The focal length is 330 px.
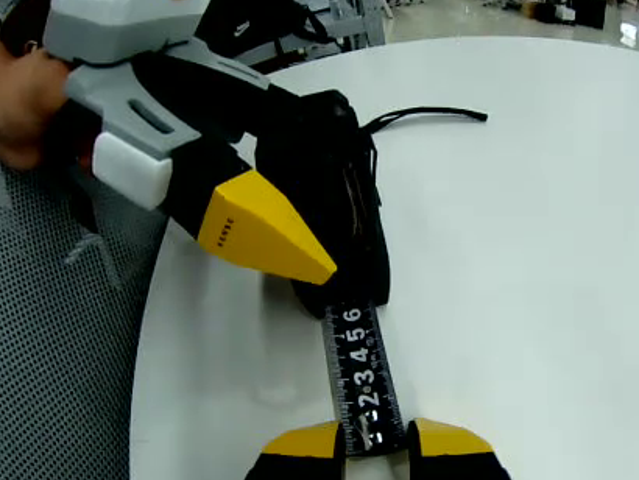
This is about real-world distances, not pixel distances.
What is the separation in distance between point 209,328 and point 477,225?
0.540ft

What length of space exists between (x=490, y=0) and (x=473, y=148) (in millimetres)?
5166

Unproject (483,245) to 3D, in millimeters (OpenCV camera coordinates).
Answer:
(89, 2, 163)

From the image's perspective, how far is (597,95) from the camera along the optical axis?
24.4cm

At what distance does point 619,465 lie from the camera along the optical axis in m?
0.069

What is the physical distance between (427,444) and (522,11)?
4.706m

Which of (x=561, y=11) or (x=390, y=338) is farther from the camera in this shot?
(x=561, y=11)

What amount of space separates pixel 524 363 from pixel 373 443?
0.248ft

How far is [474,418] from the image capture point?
11.0 centimetres

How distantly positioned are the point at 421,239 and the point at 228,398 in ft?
0.438

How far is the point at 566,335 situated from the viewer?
0.385ft

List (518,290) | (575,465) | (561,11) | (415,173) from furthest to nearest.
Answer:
(561,11) → (415,173) → (518,290) → (575,465)

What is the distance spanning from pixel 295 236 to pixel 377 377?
6.4 cm

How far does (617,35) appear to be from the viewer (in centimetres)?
230.2

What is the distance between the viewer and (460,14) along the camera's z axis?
2.971 metres

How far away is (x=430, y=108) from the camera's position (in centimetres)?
25.2

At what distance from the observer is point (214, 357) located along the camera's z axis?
6.45 inches

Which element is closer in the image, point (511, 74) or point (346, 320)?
point (346, 320)

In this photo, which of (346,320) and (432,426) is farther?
(346,320)

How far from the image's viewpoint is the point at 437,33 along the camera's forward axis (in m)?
2.542

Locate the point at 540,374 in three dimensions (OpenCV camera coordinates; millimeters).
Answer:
(94, 59, 111)

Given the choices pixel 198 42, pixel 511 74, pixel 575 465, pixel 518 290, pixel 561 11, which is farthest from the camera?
pixel 561 11

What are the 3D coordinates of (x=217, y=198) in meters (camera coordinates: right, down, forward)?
(-0.033, -0.013, 0.103)
